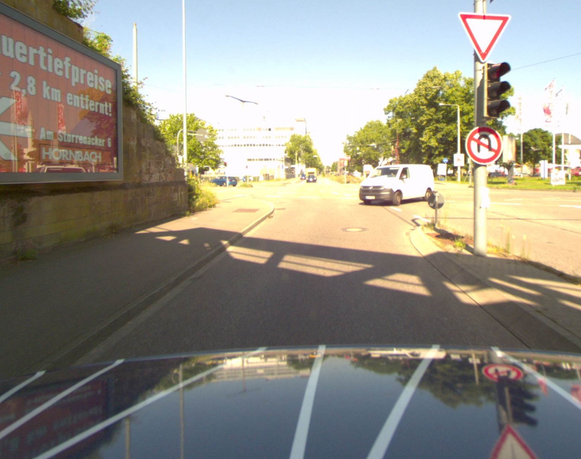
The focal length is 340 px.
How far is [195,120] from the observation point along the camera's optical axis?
7667 cm

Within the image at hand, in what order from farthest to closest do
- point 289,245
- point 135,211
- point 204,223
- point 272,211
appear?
point 272,211 > point 204,223 > point 135,211 > point 289,245

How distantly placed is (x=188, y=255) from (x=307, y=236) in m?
3.32

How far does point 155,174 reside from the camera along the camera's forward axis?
1076 centimetres

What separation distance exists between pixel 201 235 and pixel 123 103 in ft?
13.0

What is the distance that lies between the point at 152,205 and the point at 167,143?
205cm

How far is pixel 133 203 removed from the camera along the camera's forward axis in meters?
9.56

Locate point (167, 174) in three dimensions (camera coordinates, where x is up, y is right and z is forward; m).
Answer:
(1.86, -4.12, 11.56)

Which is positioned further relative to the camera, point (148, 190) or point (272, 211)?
point (272, 211)

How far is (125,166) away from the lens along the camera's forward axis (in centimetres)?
885

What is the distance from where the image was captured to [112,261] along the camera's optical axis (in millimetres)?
6752

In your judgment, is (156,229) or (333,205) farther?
(333,205)

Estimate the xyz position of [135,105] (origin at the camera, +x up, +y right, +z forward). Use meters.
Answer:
(3.30, -4.15, 9.05)

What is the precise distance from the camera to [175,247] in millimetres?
7866

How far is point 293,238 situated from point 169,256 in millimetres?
3144

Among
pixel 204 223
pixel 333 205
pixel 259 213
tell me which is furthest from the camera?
pixel 333 205

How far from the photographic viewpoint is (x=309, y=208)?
51.8 feet

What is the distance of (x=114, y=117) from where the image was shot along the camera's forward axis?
317 inches

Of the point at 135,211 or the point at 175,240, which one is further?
the point at 135,211

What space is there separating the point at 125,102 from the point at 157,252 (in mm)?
4142

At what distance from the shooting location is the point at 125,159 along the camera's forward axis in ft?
30.2

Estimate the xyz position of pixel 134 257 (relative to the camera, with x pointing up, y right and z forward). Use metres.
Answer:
(-0.52, -3.04, 7.05)

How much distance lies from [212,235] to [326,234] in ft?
9.91
